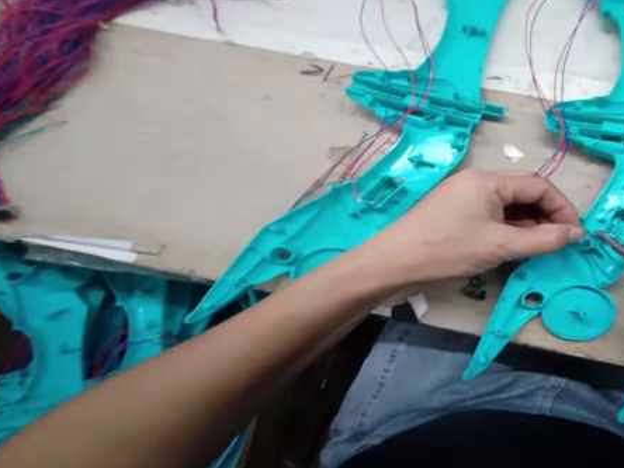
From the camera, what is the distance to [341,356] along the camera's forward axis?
1.780 ft

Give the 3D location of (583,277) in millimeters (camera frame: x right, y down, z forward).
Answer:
(151, 35, 236)

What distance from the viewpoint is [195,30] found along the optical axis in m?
0.395

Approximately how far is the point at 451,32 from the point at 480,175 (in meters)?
0.165

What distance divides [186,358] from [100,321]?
0.403 meters

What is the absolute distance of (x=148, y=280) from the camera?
0.563m

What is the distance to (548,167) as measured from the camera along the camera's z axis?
0.769 feet

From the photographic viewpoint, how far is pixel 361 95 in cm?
31.1

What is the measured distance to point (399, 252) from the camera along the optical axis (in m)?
0.218

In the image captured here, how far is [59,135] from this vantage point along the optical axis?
1.379ft

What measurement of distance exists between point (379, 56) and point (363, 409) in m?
0.364

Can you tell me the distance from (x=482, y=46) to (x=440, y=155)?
0.341ft

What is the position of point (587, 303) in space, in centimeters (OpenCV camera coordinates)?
(15.4, 5.6, 23.6)

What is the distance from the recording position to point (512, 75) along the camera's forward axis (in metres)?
0.287

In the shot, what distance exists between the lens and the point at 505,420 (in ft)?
3.072

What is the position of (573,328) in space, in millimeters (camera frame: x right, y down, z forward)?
(144, 76, 236)
